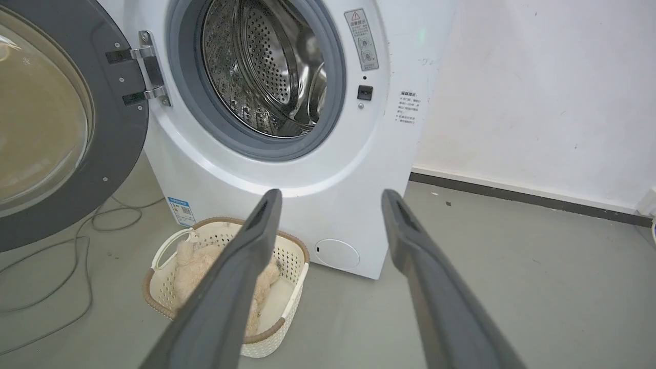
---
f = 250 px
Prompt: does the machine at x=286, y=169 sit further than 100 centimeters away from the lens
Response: no

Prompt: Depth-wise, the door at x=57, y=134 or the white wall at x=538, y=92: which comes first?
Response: door

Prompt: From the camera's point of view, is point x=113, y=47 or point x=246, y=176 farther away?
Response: point x=246, y=176

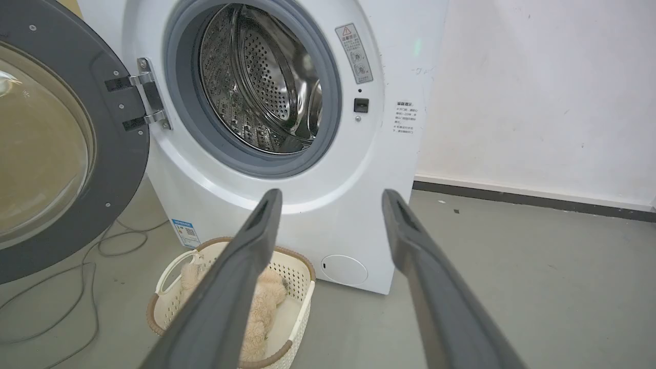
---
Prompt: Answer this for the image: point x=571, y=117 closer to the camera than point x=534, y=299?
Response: no

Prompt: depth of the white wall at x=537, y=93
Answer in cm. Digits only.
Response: 71.8

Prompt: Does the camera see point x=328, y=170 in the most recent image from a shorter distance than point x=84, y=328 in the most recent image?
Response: yes

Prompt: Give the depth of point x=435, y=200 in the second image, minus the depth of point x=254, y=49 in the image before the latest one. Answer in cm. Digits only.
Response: 17.5

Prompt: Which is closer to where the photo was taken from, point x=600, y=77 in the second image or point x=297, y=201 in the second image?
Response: point x=297, y=201 in the second image

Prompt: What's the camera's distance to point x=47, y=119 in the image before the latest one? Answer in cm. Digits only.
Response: 34.9

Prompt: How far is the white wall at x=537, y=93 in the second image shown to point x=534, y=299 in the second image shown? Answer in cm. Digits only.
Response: 57.9

